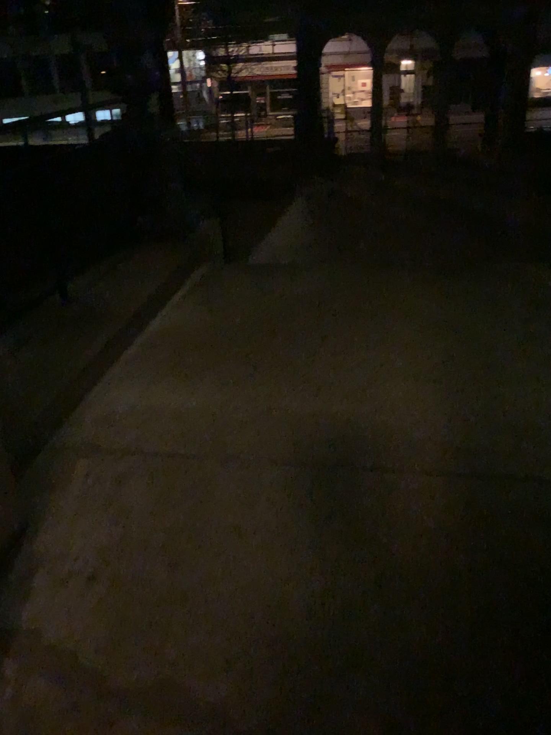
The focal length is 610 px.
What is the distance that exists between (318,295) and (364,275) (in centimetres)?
49

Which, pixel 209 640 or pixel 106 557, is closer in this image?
pixel 209 640

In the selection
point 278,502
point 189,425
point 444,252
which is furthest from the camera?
point 444,252

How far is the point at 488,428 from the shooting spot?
8.26ft

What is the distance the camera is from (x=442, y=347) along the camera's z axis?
319 centimetres

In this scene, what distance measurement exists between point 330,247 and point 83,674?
3.88 metres

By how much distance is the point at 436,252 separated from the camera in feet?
15.3

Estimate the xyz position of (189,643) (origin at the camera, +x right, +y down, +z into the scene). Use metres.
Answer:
(-0.23, 0.78, 1.69)

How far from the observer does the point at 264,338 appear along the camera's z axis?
11.2 ft

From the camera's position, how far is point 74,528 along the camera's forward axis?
2.13 m

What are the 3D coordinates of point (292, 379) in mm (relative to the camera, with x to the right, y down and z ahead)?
(90, 95, 2988)

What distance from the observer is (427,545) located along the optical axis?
6.41 ft

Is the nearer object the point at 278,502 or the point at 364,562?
the point at 364,562

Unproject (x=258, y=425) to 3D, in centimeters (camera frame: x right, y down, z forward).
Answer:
(-7, 28, 265)

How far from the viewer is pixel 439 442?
245 cm

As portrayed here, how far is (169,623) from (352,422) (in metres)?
1.19

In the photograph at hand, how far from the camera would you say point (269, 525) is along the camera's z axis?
209cm

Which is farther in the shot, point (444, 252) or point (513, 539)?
point (444, 252)

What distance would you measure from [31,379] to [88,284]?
50.2 inches

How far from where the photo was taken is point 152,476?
237cm

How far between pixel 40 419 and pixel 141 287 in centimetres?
148

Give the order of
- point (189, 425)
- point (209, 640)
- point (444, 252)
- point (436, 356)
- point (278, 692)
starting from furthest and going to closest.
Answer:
point (444, 252) → point (436, 356) → point (189, 425) → point (209, 640) → point (278, 692)

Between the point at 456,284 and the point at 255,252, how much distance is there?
1631 millimetres
